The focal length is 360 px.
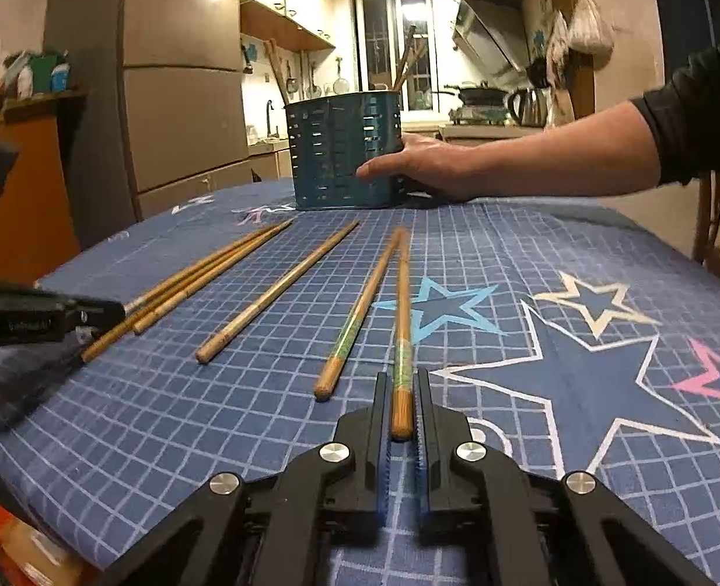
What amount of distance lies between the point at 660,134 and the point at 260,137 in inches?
103.45

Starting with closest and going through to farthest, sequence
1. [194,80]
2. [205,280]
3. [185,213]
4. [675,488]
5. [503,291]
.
[675,488], [503,291], [205,280], [185,213], [194,80]

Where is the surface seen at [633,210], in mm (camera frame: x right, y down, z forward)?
(1106, -338, 1124)

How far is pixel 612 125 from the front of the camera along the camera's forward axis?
254mm

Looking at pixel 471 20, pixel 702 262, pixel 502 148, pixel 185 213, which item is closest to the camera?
pixel 502 148

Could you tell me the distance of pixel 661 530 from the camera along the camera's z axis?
0.06 metres

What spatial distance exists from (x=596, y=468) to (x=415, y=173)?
354 mm

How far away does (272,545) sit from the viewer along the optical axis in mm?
46

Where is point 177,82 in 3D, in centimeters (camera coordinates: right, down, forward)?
(-55.6, -60.5, 82.6)

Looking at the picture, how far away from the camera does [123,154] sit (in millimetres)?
745

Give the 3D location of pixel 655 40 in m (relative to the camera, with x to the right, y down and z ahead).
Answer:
(1.137, -1.021, 0.778)

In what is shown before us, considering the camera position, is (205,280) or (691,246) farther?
(691,246)

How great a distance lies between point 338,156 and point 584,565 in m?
0.43

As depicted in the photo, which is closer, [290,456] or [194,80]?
[290,456]

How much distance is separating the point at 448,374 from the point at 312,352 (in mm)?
65

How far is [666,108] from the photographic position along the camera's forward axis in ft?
0.69

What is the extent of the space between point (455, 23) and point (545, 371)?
295.5cm

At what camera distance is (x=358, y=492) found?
0.214ft

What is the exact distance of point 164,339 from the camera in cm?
19.3

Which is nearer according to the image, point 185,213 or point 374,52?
point 185,213

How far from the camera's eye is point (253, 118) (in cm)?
231.8

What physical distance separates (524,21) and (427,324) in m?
2.34

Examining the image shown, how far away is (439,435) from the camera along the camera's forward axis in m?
0.08
